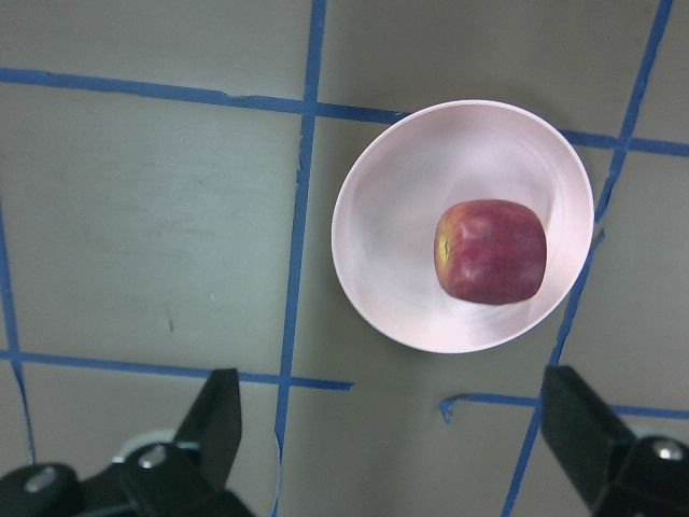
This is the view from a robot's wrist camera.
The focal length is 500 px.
Give me the depth of the spot at pixel (272, 369). No need to be exact. Answer: 44 cm.
Based on this photo, what's the distance between the apple at (491, 250) and the spot at pixel (272, 369)? No need to be exact. Answer: 22 cm.
Camera distance of the spot at pixel (388, 77)? No need to be exact. Answer: 35 cm.
What's the distance between the spot at pixel (662, 47) and the spot at pixel (258, 330)? No need to be exact. Answer: 37 cm.
In this picture, how far from the camera is the apple at (491, 250)? No need to be exact. Answer: 32 cm.
Is the spot at pixel (286, 470) in front of the spot at pixel (665, 77), as seen from the camera? Answer: No.
Checking: how far is the spot at pixel (388, 77) from the spot at pixel (665, 77)? No need to be exact. Answer: 20 cm.
